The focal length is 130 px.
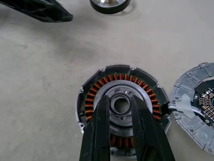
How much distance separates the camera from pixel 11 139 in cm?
11.7

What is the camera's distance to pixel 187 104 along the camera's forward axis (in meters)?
0.12

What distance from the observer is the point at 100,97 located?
115 millimetres

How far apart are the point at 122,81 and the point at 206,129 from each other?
0.08 m

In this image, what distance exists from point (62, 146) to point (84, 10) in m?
0.23

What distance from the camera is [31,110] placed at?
5.24 inches

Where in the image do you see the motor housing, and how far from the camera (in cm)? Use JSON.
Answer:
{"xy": [121, 107], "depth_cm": 11.7}

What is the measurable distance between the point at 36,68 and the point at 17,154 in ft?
0.31

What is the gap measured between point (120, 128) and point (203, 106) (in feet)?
0.26

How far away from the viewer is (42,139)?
118mm

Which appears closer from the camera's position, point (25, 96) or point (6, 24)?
point (25, 96)

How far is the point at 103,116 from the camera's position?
74 mm

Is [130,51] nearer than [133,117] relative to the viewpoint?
No

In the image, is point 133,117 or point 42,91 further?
point 42,91

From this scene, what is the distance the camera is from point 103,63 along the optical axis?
6.98 inches

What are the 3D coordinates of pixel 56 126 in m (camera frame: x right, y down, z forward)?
(-0.047, 0.045, 0.126)

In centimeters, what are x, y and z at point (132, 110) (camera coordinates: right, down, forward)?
(1.8, 2.1, 9.1)

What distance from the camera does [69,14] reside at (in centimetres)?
13.4
